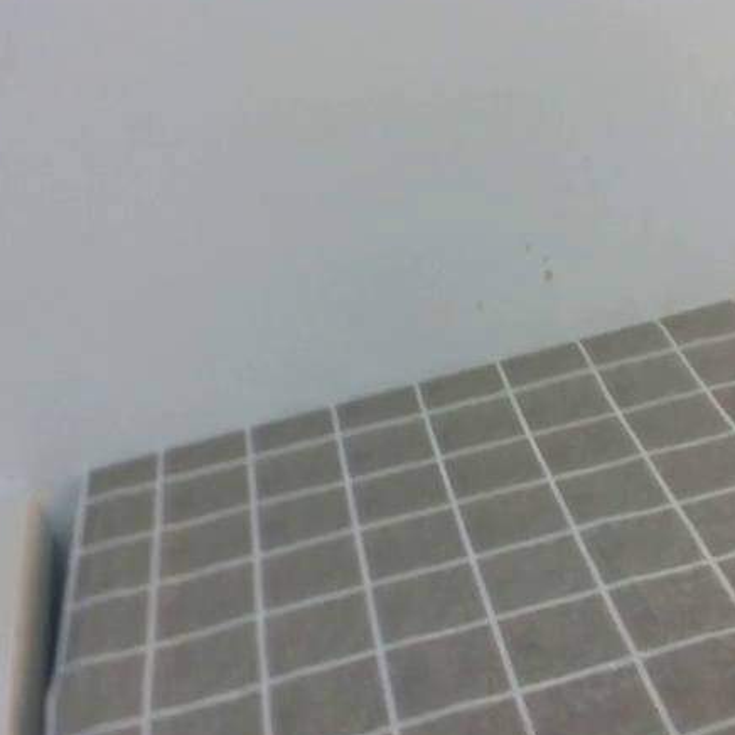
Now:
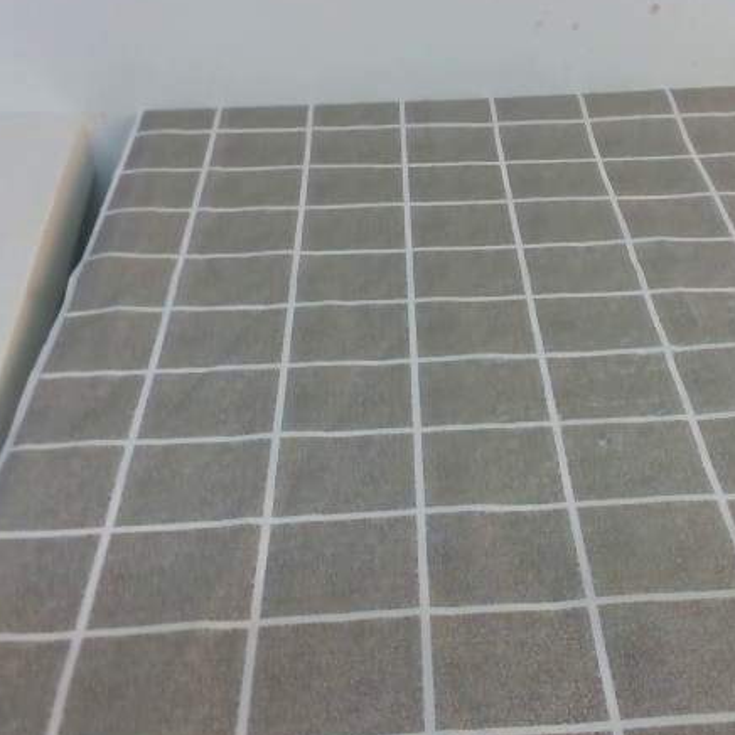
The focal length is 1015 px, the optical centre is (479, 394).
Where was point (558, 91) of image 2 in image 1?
[477, 364]
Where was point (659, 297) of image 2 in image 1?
[614, 587]
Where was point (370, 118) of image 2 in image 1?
[306, 432]
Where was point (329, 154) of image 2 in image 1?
[273, 483]
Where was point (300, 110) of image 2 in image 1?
[238, 436]
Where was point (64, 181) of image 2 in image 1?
[23, 574]
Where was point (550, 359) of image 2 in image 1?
[522, 688]
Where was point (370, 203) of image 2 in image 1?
[320, 533]
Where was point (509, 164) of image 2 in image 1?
[446, 457]
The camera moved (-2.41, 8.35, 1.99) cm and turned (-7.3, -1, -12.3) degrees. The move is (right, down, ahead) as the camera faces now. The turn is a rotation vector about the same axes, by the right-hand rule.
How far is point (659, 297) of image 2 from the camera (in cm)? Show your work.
In image 1: (614, 587)
Lens distortion: small
Without the rotation = (614, 587) rotated by (7.3, 1, 12.3) degrees = (600, 482)
Shift in y = 482 − 297 = 185 px
Pixels from centre = 482 − 394 = 88 px
Depth = (focal length × move down − pixels from centre × move ahead) / shift = (1015 × 8.35 − 88 × 1.99) / 185 = (8475.25 − 175.12) / 185 = 8300.13 / 185 = 44.9 cm
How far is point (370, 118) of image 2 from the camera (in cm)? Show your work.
In image 1: (306, 432)
Lens distortion: small
Without the rotation = (306, 432) rotated by (7.3, 1, 12.3) degrees = (333, 267)
Shift in y = 267 − 118 = 149 px
Pixels from centre = 267 − 394 = -127 px
Depth = (focal length × move down − pixels from centre × move ahead) / shift = (1015 × 8.35 − (-127) × 1.99) / 149 = (8475.25 − (-252.73)) / 149 = 8727.98 / 149 = 58.6 cm
